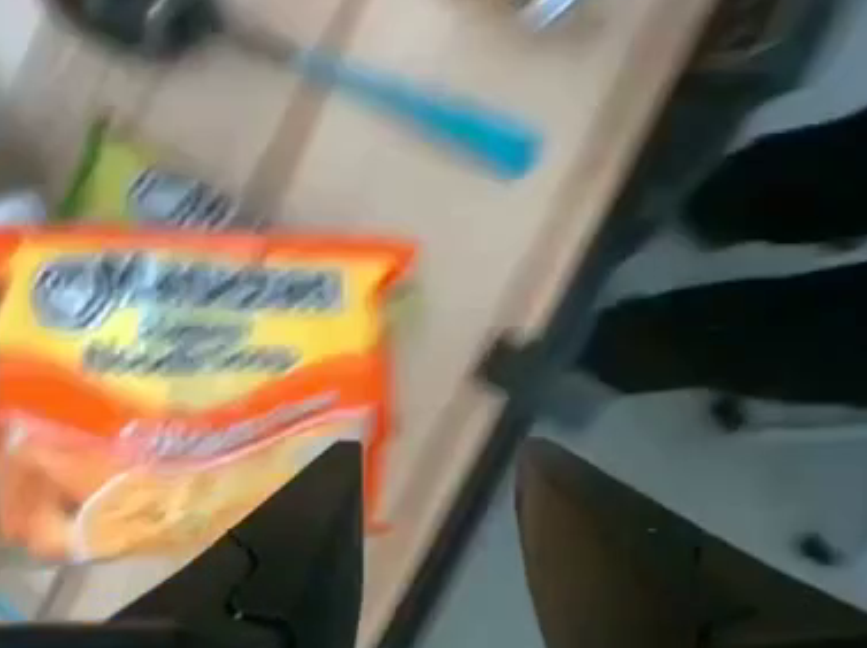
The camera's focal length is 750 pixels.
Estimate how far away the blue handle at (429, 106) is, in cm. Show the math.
Physical span ≈ 10.2 cm
Opposite edges: (317, 50), (535, 160)
Span in pixels = √((535 − 317)² + (160 − 50)²) = 244 px
Depth = focal length × physical span ÷ span in pixels = 750 × 10.2 ÷ 244 = 31.4 cm
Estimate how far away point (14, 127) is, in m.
0.269
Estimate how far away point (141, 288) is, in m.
0.233
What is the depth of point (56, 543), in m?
0.240
